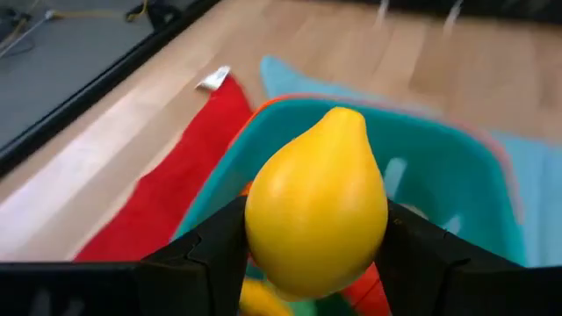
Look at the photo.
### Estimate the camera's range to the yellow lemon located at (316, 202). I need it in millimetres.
Estimated at 71 mm.

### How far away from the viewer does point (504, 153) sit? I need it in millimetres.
Maybe 284 mm.

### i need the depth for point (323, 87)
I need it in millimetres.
Looks like 373 mm.

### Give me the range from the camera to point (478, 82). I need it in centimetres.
The camera is 35.5 cm from point (478, 82).

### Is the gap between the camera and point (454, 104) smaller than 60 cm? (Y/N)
Y

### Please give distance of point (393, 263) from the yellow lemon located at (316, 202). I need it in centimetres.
Just about 3.3 cm.

